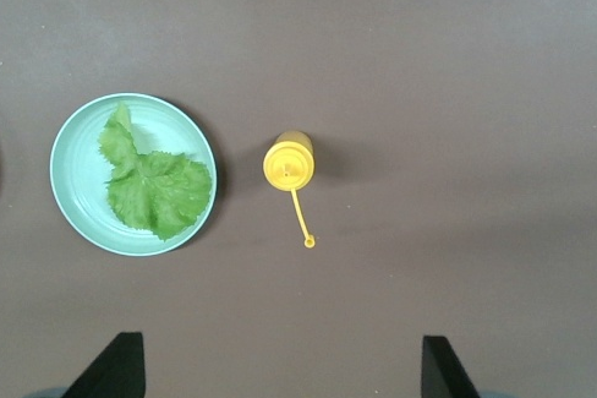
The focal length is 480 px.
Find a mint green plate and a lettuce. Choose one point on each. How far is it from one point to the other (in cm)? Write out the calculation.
Mint green plate: pixel (80, 172), depth: about 57.8 cm
Lettuce: pixel (159, 190), depth: about 57.6 cm
Difference across the image: about 10.2 cm
Depth difference = 57.8 - 57.6 = 0.2 cm
Distance = sqrt(difference across the image^2 + depth difference^2) = sqrt(10.2^2 + 0.2^2) = 10.2 cm
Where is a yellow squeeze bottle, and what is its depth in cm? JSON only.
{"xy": [289, 164], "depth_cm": 43.6}
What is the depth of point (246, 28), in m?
0.554
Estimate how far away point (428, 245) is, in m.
0.610
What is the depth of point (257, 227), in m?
0.603
